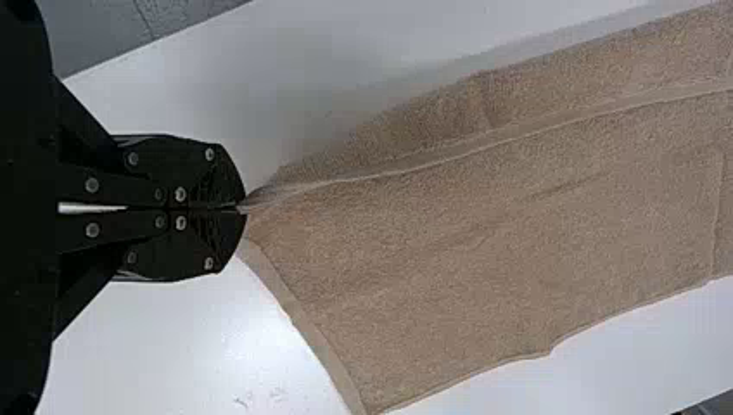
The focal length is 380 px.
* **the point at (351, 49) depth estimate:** 0.226 m
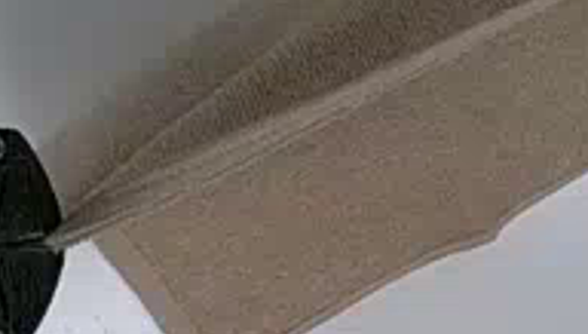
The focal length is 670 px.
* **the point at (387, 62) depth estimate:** 0.338 m
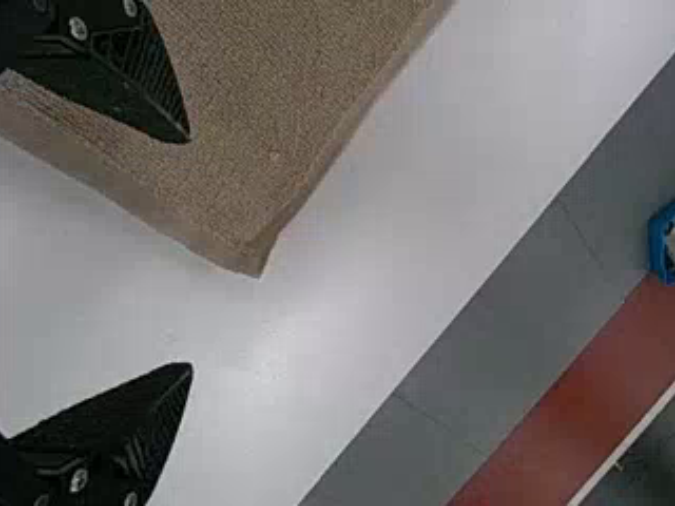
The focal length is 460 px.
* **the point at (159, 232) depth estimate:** 0.238 m
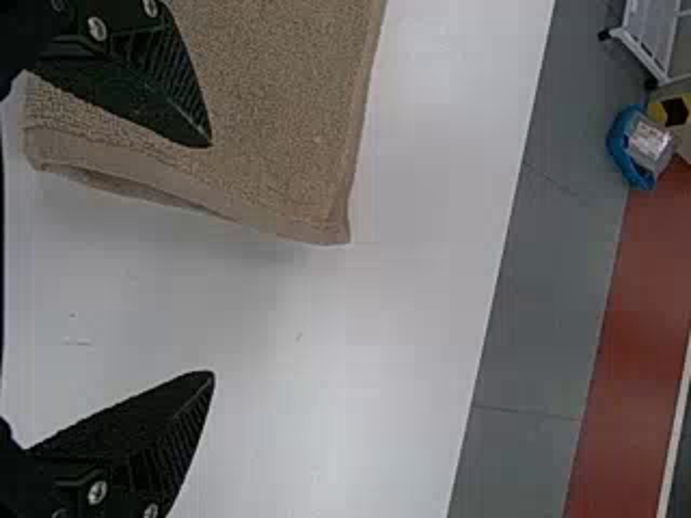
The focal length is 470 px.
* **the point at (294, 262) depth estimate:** 0.285 m
